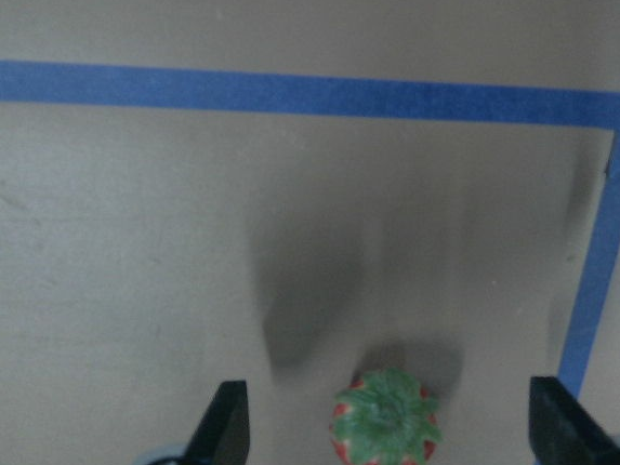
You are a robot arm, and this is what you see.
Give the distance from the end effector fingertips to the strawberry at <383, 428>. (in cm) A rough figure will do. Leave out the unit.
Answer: 2
